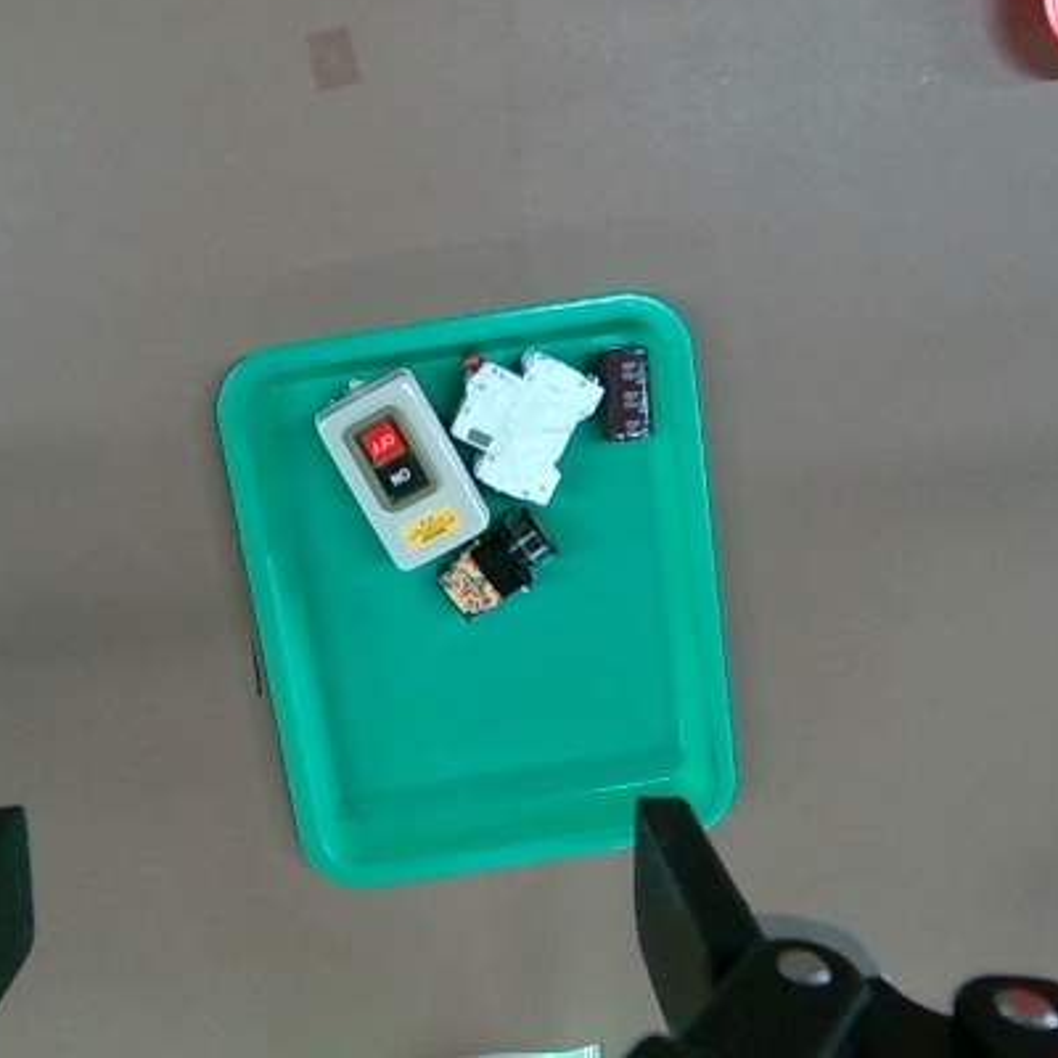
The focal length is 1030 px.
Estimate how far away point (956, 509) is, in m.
0.612
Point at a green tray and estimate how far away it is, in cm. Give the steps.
Location: (503, 739)
Endpoints: (445, 320), (527, 861)
Apparent span = sqrt((527 - 445)^2 + (861 - 320)^2) = 547 px
Real span ≈ 33.3 cm
Depth = focal length * real span / apparent span = 1030 * 33.3 / 547 = 62.7 cm
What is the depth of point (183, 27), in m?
0.552
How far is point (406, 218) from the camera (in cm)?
57.4
